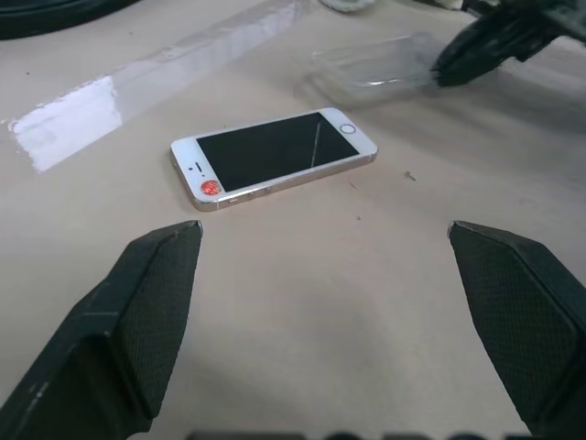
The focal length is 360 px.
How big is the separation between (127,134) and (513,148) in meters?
0.253

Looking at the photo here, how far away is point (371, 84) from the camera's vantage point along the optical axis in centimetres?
29.0

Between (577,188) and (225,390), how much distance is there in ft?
0.777

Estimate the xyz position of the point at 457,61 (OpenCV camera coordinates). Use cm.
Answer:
(12.2, -11.8, 26.5)

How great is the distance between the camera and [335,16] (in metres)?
0.393

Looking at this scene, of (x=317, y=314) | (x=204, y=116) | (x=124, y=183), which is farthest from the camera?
(x=204, y=116)

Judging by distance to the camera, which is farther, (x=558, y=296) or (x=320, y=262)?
(x=320, y=262)

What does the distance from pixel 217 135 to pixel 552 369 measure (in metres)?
0.195

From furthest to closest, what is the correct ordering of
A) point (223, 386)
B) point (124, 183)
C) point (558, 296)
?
point (124, 183)
point (223, 386)
point (558, 296)

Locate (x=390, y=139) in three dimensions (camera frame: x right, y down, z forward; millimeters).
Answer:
(65, -55, 241)

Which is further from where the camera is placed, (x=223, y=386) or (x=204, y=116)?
(x=204, y=116)

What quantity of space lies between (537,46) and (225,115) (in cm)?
22.4

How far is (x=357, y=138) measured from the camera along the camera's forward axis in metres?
0.227

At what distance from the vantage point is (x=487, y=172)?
8.87 inches

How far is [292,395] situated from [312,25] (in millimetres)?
357

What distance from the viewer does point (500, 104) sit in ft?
0.940

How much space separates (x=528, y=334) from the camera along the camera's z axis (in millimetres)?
68

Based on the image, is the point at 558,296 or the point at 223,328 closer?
the point at 558,296

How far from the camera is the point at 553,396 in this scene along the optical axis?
0.206ft

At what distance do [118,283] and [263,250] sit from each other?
0.106 metres

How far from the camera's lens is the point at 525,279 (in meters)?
0.069

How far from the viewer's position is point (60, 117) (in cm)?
22.3

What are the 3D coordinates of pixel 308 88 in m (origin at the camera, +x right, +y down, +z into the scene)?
(0.012, -0.102, 0.277)
